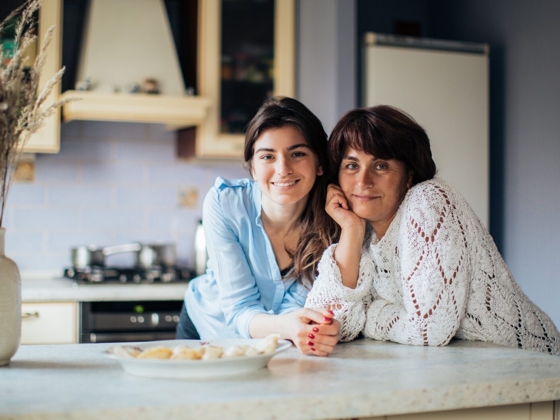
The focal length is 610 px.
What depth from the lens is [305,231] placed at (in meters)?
1.73

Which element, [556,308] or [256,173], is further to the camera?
[556,308]

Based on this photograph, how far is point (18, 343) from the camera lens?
3.62 feet

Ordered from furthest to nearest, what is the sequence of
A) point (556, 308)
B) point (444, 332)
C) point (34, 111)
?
point (556, 308) → point (444, 332) → point (34, 111)

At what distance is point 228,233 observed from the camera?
5.52ft

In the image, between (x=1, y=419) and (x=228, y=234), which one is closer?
(x=1, y=419)

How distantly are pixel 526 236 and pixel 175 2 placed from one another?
218cm

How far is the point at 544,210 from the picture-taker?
111 inches

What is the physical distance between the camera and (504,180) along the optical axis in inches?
122

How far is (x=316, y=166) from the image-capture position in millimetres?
1679

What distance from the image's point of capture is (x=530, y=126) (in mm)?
2937

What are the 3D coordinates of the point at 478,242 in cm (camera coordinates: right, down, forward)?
(46, 8, 140)

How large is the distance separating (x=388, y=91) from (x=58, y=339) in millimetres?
1859

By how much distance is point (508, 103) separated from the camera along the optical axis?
122 inches

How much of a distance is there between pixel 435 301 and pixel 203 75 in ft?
6.65

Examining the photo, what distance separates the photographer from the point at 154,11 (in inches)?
115

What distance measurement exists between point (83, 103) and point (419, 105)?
160 centimetres

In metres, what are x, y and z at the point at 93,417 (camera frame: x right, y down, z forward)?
(-0.25, 0.28, 0.81)

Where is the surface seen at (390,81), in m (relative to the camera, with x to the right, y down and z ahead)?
(0.54, -0.62, 2.94)

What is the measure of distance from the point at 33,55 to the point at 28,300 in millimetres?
1172

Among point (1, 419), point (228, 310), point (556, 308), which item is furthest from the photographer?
point (556, 308)

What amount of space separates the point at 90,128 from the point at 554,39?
7.50ft

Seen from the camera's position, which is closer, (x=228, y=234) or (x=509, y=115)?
(x=228, y=234)
